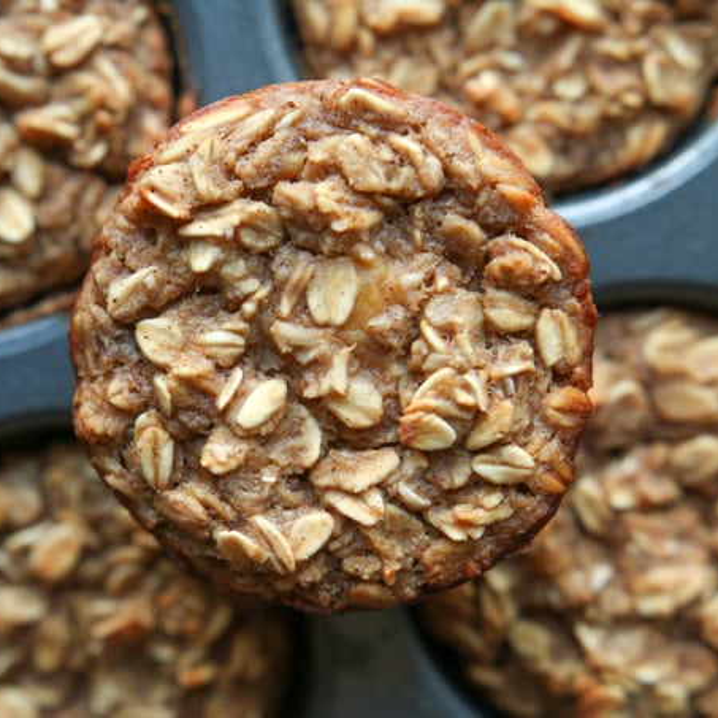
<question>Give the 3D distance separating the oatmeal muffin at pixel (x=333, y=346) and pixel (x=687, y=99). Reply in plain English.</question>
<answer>Measured in 3D, the distance from the oatmeal muffin at pixel (x=333, y=346) to pixel (x=687, y=99) is 88 millimetres.</answer>
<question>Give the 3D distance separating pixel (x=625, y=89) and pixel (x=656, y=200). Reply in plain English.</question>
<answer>Measured in 3D, the distance from pixel (x=625, y=89) to pixel (x=656, y=200) is 18 millimetres.</answer>
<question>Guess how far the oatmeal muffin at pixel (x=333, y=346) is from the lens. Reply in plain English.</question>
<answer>The picture puts the oatmeal muffin at pixel (x=333, y=346) at a depth of 252 millimetres.</answer>
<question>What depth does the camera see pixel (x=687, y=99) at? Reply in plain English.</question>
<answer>Measured from the camera, pixel (x=687, y=99) is 304 millimetres away.</answer>
